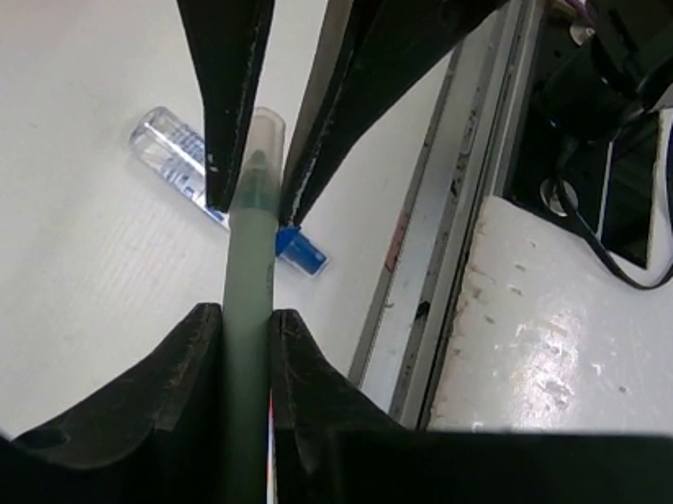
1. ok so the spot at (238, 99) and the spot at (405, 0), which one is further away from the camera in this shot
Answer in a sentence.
The spot at (238, 99) lies farther out.
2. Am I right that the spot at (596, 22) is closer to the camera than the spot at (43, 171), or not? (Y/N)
N
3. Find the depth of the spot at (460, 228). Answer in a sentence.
That's 43.4 centimeters.
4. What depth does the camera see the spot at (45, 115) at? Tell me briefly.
34.9 centimeters, roughly.
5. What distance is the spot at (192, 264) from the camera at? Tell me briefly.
About 34.7 centimeters.
